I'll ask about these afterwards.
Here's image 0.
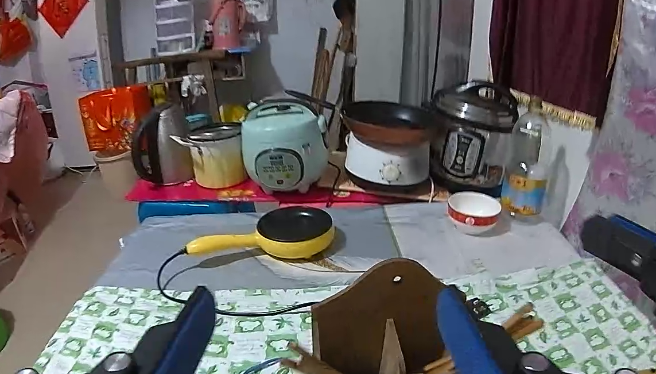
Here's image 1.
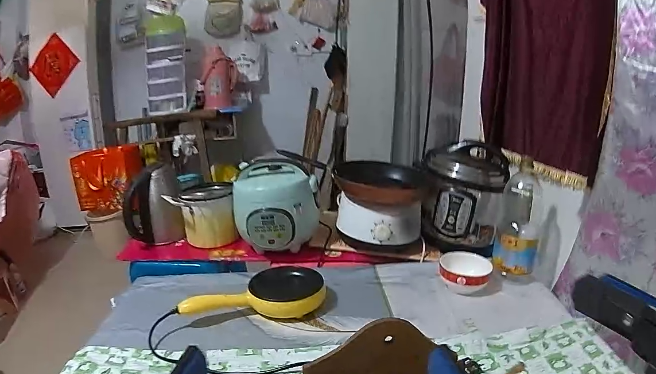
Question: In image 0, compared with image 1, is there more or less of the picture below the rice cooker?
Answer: more

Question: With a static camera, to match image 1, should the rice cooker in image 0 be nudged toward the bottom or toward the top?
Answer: toward the bottom

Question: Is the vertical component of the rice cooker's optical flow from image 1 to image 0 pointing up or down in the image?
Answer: up

